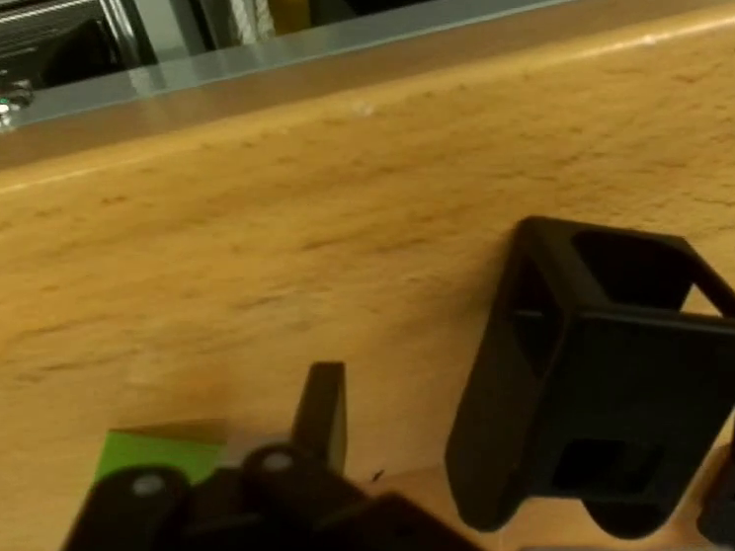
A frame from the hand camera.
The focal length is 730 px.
Width of the hollow black bracket please.
=> 57 mm
farther from camera: the hollow black bracket or the wooden countertop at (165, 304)?
=> The wooden countertop
